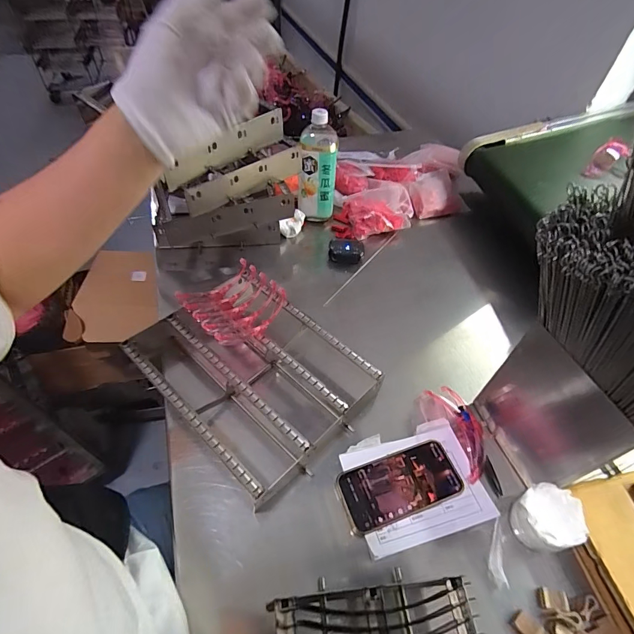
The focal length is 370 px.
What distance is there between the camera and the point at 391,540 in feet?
1.457

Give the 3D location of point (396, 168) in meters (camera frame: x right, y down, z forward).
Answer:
(0.192, -0.355, 0.898)

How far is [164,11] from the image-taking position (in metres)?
0.292

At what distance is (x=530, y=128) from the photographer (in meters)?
0.906

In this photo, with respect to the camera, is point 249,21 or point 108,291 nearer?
point 249,21

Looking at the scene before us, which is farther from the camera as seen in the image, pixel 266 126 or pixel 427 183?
pixel 427 183

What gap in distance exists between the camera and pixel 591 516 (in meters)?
0.448

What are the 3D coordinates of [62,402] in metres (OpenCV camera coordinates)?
(-0.784, 0.265, 1.130)

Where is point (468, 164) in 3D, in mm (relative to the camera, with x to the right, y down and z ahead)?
(365, -369, 904)

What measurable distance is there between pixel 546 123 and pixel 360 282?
0.631m

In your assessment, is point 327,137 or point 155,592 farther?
point 327,137

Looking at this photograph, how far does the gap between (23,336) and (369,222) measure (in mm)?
850

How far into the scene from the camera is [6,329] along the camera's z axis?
1.098 ft

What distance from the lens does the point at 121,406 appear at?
1247 millimetres

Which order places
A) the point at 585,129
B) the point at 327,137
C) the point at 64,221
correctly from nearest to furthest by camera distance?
the point at 64,221 < the point at 327,137 < the point at 585,129

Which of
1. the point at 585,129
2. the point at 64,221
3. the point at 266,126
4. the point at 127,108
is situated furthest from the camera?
the point at 585,129

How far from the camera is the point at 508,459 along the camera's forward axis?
0.526 m

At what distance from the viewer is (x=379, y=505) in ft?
1.514

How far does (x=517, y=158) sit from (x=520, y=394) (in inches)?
23.79

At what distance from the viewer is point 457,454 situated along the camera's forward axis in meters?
0.518

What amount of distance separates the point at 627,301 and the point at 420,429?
0.312 meters

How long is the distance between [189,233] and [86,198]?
0.362 meters

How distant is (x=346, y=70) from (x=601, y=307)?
2214mm
